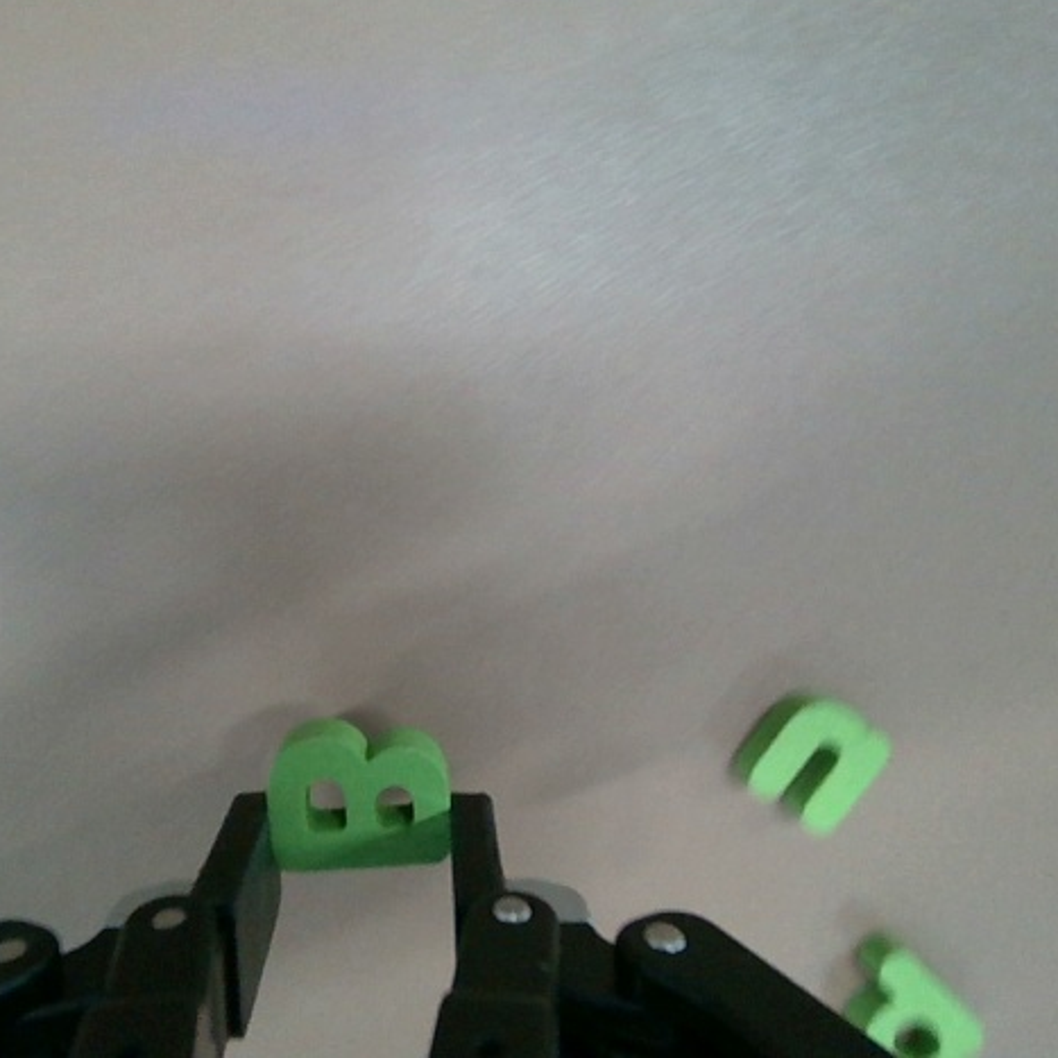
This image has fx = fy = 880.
The small green foam letter at (814, 757) is approximately 0.025 metres in width.
The small green foam letter at (814, 757) appears at a camera distance of 0.182 metres.
